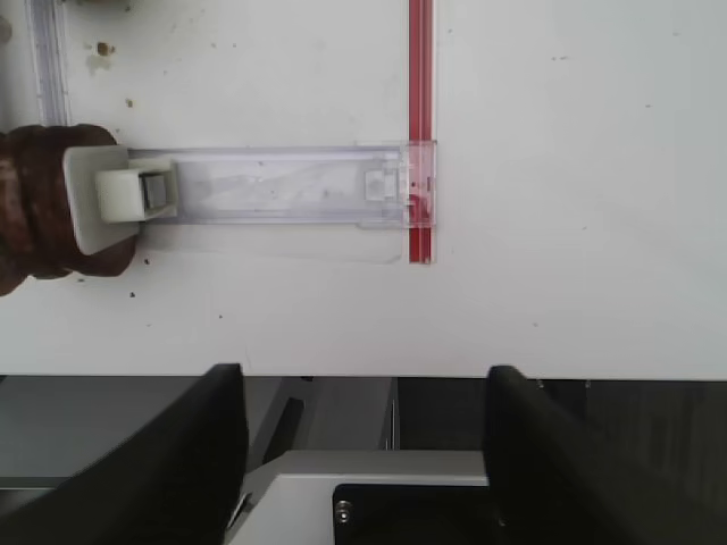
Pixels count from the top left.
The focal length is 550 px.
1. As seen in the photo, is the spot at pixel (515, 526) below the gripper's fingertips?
Yep.
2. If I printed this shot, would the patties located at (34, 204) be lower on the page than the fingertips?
Nope.
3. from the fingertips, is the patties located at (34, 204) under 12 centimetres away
Nope.
